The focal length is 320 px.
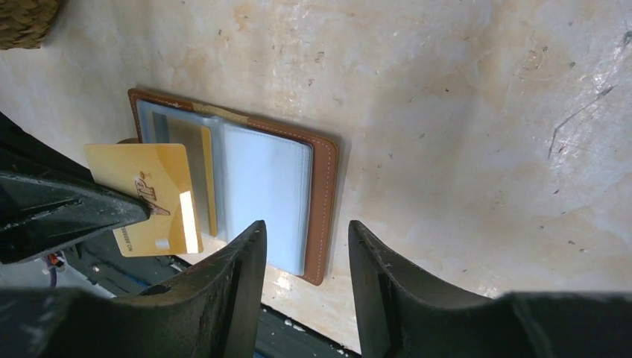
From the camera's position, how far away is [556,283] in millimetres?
148

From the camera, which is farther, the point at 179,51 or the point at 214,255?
the point at 179,51

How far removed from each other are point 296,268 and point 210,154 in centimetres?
9.2

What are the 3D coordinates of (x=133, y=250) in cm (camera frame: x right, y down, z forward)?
(-12.3, 4.7, 21.6)

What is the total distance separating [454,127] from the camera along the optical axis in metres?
0.141

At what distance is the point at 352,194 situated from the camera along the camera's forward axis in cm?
18.0

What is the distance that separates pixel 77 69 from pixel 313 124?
211mm

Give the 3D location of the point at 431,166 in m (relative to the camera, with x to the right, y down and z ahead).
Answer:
(0.055, -0.007, 0.153)

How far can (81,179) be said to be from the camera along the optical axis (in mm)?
183

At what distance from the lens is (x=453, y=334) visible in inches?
1.83

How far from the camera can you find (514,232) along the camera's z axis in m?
0.147

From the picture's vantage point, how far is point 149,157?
0.190m

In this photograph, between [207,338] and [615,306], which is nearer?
[615,306]

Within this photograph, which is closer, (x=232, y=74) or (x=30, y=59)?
(x=232, y=74)

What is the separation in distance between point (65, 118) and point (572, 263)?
38.4 centimetres

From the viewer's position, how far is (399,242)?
0.178m

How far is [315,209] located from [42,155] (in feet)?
0.517

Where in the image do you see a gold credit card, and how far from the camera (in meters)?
(149, 197), 0.200 meters
